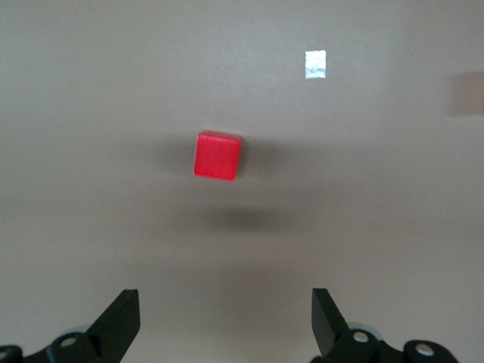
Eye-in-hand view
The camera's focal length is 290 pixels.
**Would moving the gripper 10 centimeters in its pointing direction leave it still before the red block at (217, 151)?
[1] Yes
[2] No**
[1] Yes

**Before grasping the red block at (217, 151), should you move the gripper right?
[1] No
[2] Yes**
[1] No

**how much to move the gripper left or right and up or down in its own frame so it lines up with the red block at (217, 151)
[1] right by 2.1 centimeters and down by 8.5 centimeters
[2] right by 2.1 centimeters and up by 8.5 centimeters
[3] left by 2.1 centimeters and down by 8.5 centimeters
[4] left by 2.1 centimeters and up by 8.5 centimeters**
[4] left by 2.1 centimeters and up by 8.5 centimeters

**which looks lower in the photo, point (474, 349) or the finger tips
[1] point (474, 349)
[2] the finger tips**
[1] point (474, 349)

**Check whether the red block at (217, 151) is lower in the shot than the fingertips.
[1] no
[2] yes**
[1] no

